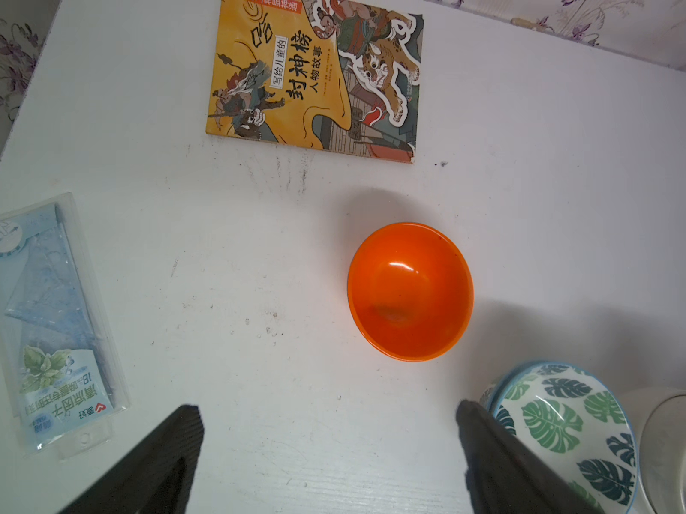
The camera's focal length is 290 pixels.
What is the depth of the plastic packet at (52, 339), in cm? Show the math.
Actual size ≈ 21.7 cm
Opposite edges: (16, 211), (83, 450)
Size in pixels = √((83 − 16)² + (450 − 211)²) = 248 px
Distance = focal length × actual size / size in pixels = 290 × 21.7 / 248 = 25.4 cm
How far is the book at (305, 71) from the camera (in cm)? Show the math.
Actual size ≈ 23.0 cm
Opposite edges: (214, 60), (419, 86)
Size in pixels = √((419 − 214)² + (86 − 60)²) = 207 px
Distance = focal length × actual size / size in pixels = 290 × 23.0 / 207 = 32.2 cm
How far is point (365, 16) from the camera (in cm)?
33.6
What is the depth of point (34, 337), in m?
0.26
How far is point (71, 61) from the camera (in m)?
0.31
